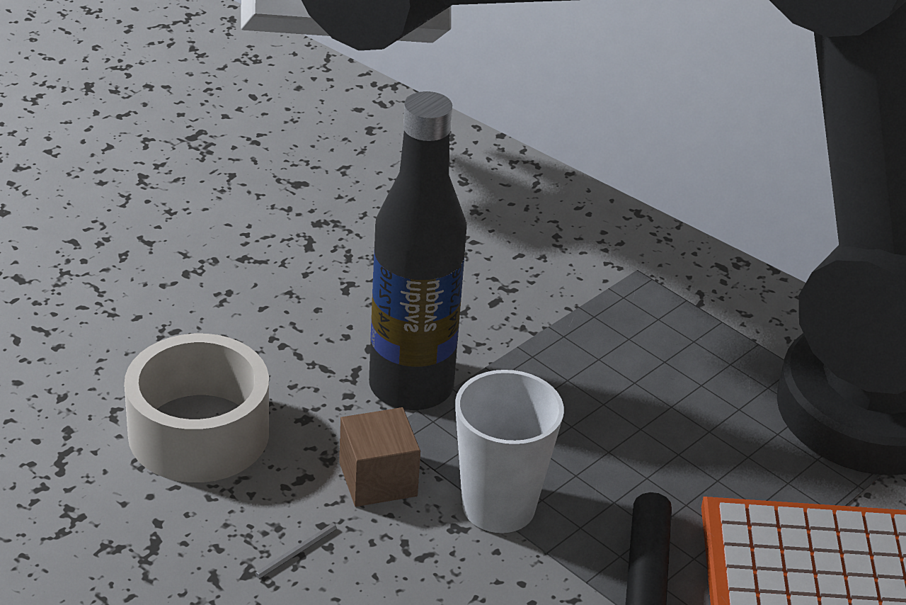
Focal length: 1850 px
Prompt: Distance of the cube located at [379, 456] from the lens? Answer in mm. Leave out the unit.
Response: 1181

Prompt: Distance of pixel [829, 261] from the lens? Answer in mm. Leave out the unit.
Response: 1197

Prompt: Distance of the cup located at [501, 465] from the lens? Answer in mm. Leave out the unit.
Response: 1143

Prompt: Distance of the bottle located at [418, 266] from the lens? Answer in mm. Leave out the unit.
Response: 1197

Prompt: Distance of pixel [783, 521] from the lens? Answer in mm. Leave out the unit.
Response: 1191

Prompt: Distance of pixel [871, 416] from the lens? Answer in mm. Leave out the unit.
Response: 1247

Prompt: From the camera's point of view, which is nearer: pixel [823, 146] or pixel [548, 421]?
Response: pixel [548, 421]

Prompt: depth from camera for pixel [822, 120]
Answer in mm. Leave out the unit.
Response: 1622

